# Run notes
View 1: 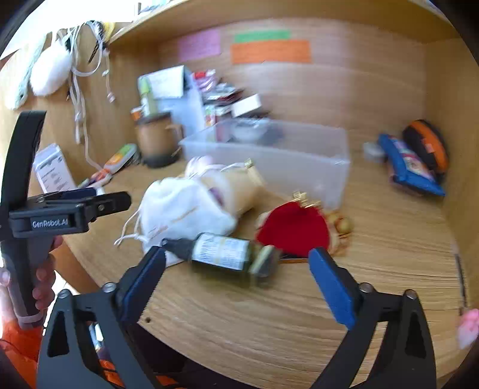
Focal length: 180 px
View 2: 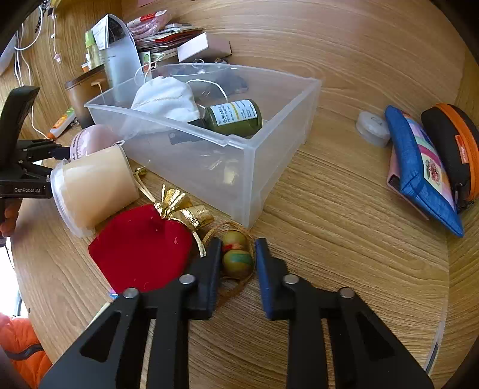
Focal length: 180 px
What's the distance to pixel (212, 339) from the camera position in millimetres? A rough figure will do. 89
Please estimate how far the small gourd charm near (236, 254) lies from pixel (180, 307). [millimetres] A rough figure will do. 52
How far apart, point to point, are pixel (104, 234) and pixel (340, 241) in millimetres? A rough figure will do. 184
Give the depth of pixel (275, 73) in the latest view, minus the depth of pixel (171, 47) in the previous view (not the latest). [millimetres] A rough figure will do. -241
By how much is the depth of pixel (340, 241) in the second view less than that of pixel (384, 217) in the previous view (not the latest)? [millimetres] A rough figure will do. 74
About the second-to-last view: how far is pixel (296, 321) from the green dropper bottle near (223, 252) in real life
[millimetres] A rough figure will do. 88
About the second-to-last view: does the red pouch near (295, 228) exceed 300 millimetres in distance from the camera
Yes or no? no
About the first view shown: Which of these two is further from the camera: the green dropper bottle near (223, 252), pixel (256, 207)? pixel (256, 207)
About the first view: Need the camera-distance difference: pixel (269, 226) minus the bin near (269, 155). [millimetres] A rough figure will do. -35
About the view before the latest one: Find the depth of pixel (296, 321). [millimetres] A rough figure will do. 124
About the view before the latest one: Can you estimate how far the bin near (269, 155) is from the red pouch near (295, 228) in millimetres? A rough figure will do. 99
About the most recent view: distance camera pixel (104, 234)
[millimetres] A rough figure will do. 109
